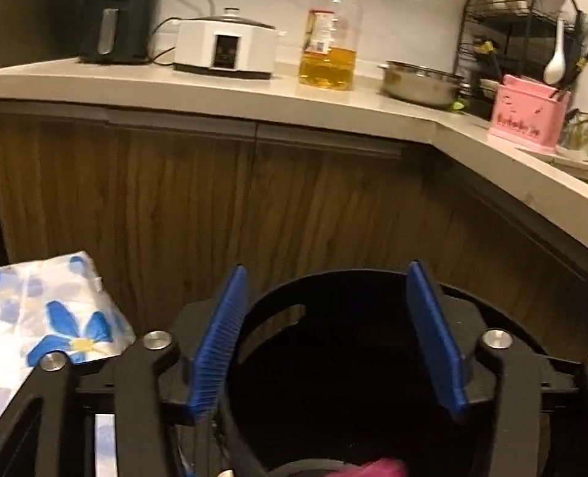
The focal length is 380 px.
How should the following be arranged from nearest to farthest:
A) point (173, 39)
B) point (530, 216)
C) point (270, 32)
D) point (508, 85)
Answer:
point (530, 216) → point (508, 85) → point (270, 32) → point (173, 39)

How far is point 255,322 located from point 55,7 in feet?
3.451

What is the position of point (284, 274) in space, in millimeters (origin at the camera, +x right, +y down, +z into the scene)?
(-20, 80, 814)

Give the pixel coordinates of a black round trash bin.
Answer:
(272, 406)

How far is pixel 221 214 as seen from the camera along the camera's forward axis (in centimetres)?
72.7

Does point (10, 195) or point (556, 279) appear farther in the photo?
point (10, 195)

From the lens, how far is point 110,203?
69.1 centimetres

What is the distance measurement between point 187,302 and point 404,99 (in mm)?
803

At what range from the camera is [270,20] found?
1012 millimetres

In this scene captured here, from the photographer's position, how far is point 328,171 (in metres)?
0.708

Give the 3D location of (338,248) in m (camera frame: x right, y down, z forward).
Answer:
(0.096, 0.023, 0.795)

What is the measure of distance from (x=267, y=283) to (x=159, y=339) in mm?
741

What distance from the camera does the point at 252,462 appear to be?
140 mm

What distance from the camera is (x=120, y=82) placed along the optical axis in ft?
1.880

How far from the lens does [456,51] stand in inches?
43.90

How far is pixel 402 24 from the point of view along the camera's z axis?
3.469 feet

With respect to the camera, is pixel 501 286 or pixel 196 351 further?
pixel 501 286

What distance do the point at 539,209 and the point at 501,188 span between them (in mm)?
85
